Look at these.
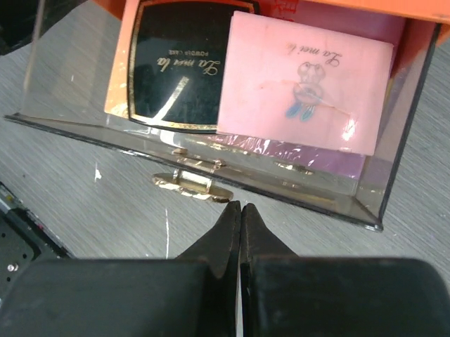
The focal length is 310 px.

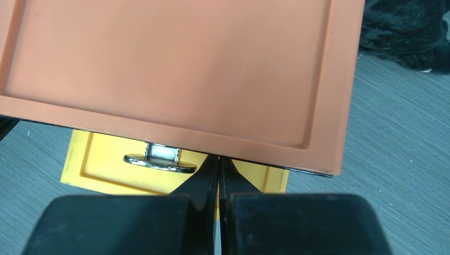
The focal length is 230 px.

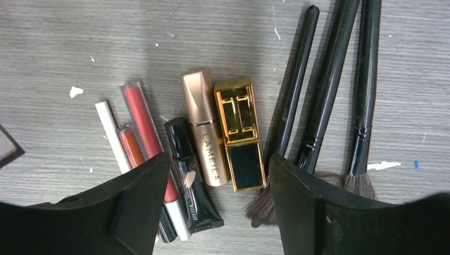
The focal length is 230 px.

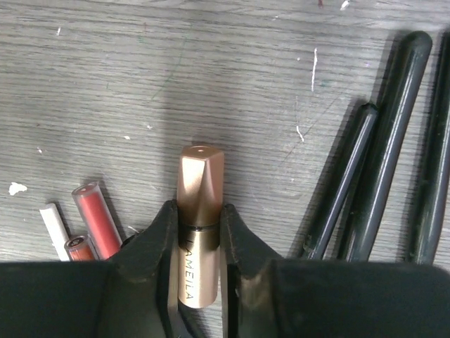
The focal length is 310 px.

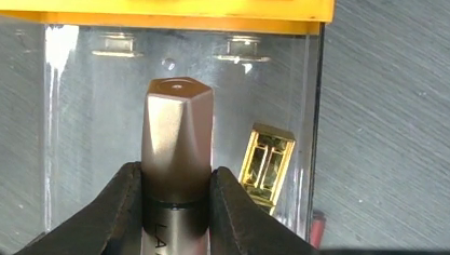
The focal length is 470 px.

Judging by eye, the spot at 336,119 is 0.340 meters from the camera.
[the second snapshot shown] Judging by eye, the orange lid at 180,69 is 0.098 meters from the camera.
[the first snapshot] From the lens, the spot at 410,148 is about 0.286 meters away.
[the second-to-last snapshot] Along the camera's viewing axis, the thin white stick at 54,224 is 0.150 meters out.
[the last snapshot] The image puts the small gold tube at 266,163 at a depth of 0.248 meters.
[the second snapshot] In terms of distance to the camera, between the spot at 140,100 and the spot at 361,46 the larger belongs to the spot at 361,46.
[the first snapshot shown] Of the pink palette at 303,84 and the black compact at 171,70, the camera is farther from the black compact.
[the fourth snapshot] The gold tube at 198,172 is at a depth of 0.123 meters.
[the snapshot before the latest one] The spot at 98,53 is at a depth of 0.124 meters.
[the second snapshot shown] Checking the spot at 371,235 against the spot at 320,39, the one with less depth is the spot at 371,235.
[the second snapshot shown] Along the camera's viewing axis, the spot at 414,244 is 0.298 meters out.
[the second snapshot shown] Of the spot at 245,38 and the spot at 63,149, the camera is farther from the spot at 63,149.
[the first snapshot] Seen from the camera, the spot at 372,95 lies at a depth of 0.126 meters.
